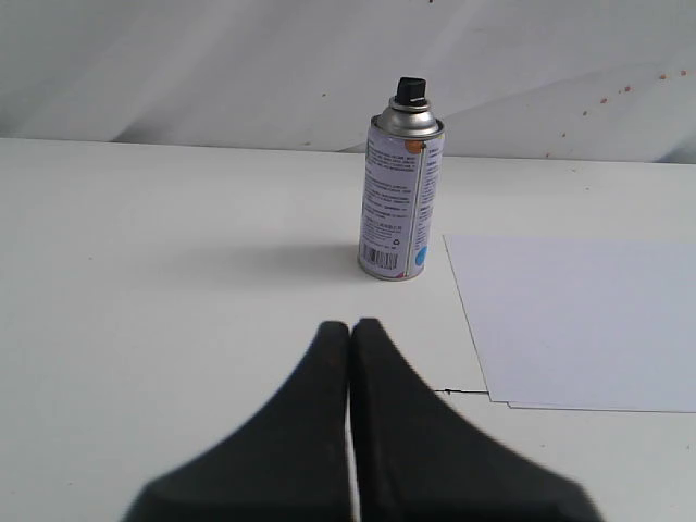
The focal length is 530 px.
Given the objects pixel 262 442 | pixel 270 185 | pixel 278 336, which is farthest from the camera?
pixel 270 185

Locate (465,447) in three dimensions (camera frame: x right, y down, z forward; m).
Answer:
(0.016, 0.027, 0.070)

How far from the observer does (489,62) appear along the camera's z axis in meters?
0.632

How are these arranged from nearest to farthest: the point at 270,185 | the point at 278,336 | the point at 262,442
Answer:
the point at 262,442, the point at 278,336, the point at 270,185

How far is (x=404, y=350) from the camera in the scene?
1.265 feet

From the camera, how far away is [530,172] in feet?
2.194

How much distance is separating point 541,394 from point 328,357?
299 mm

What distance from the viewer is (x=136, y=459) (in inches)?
11.94

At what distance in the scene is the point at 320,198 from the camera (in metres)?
0.583

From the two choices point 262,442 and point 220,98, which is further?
point 220,98

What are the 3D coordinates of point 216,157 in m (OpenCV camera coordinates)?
(-0.159, -0.099, 0.661)

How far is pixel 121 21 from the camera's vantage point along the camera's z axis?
0.604 meters

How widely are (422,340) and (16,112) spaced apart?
1.907ft

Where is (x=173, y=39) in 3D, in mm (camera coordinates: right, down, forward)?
(-197, -225, 615)

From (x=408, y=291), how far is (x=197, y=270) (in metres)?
0.180

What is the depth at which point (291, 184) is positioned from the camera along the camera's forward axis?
0.608 meters

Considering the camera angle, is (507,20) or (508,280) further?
(507,20)

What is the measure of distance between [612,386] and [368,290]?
189 mm

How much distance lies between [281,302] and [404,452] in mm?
363

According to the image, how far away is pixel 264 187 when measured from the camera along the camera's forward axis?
59.9 cm

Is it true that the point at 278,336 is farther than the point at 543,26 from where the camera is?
No

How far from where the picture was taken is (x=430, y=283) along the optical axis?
0.458 metres

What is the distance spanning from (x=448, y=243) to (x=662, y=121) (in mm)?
371
